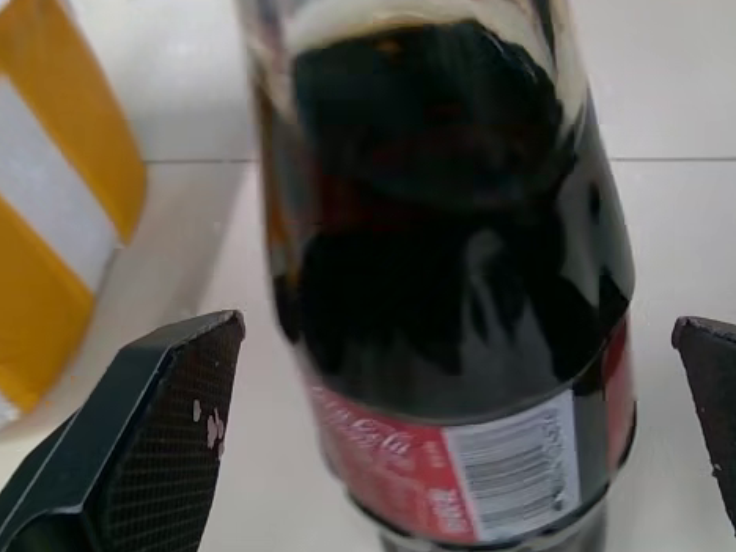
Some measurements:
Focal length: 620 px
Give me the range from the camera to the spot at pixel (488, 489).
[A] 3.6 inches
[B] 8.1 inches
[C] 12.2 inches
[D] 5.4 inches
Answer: A
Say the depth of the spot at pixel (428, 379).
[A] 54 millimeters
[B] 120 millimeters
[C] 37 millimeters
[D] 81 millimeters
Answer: D
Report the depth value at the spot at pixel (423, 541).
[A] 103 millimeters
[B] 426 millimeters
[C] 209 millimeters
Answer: A
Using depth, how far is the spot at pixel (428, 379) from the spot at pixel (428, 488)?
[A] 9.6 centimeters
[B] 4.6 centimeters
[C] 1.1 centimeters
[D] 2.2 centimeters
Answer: D
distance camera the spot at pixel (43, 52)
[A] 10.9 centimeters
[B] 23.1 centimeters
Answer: B
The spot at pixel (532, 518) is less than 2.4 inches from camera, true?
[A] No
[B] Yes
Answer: A
